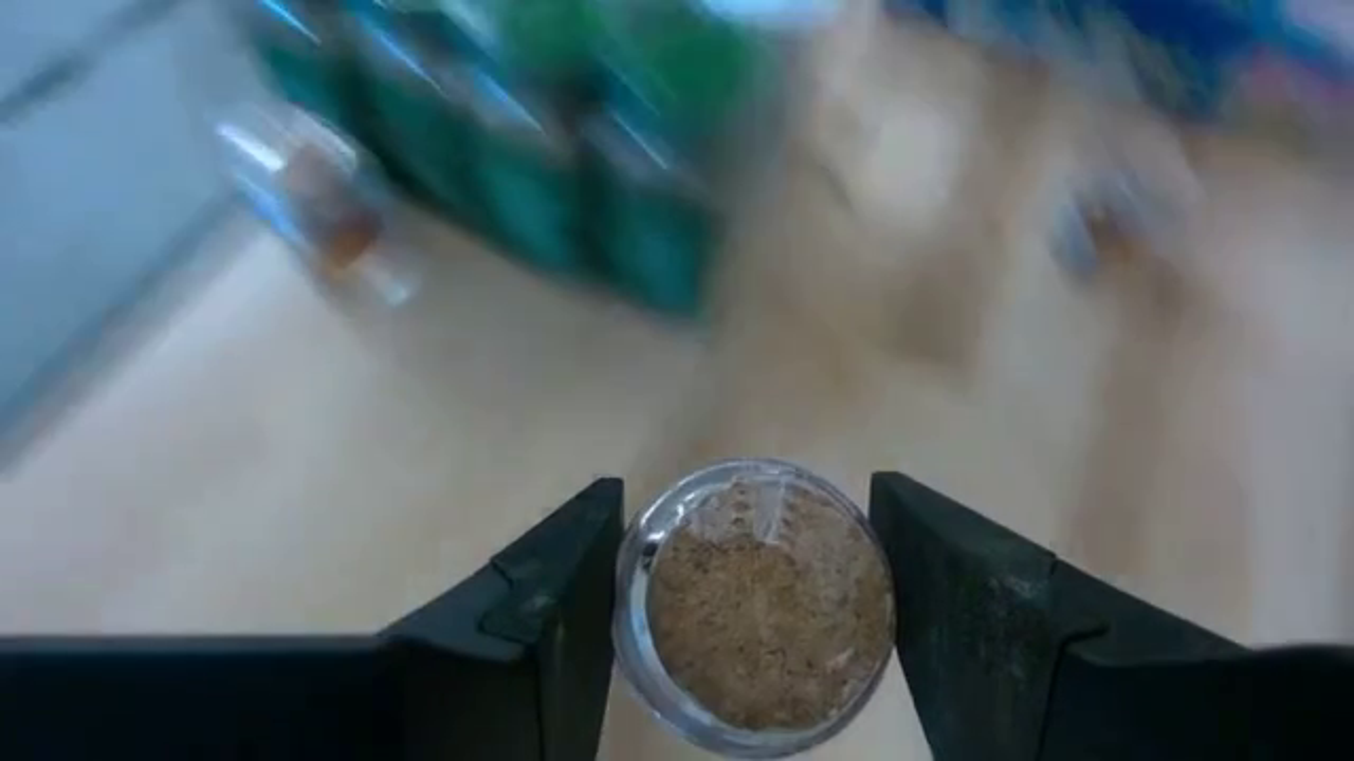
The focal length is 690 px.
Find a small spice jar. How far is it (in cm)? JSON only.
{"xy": [754, 582], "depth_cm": 8.0}
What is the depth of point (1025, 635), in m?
0.065
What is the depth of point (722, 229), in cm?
24.2
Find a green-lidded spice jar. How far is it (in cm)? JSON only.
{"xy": [529, 176], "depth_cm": 22.0}
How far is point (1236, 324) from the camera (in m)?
0.324
